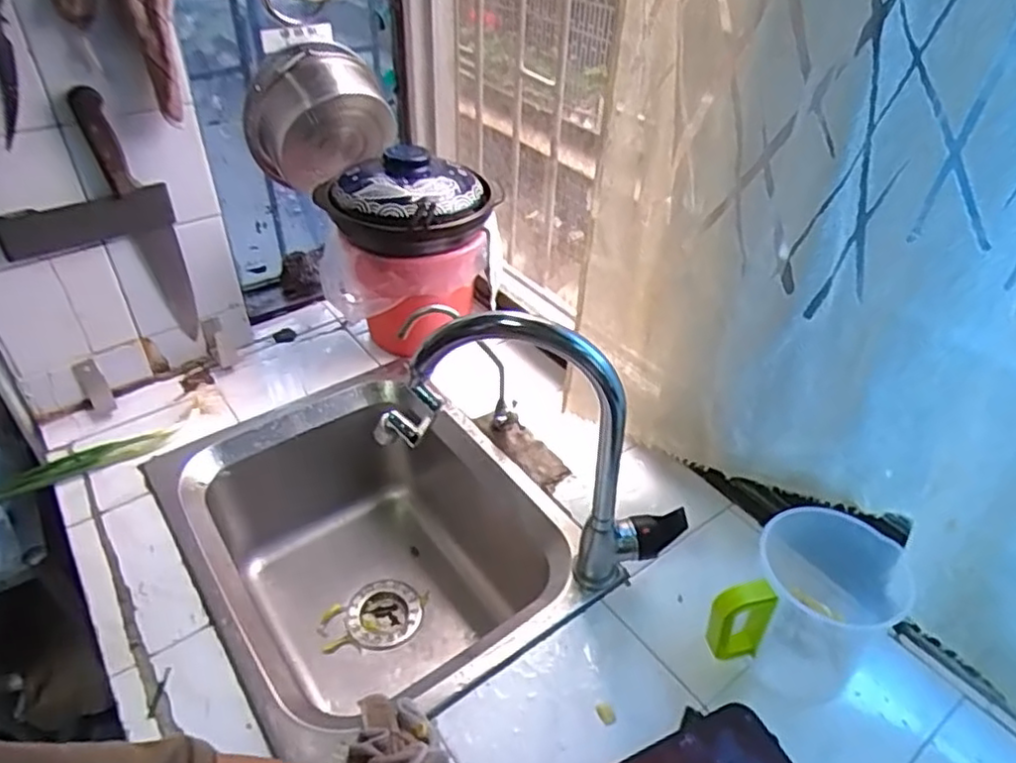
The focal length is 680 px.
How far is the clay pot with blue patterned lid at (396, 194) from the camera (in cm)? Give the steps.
Edges: (312, 198), (502, 198)
Physical size ≈ 26.3 cm
Size in the image = 502 − 312 = 190 px
Distance = focal length × physical size / size in the image = 680 × 26.3 / 190 = 94.1 cm
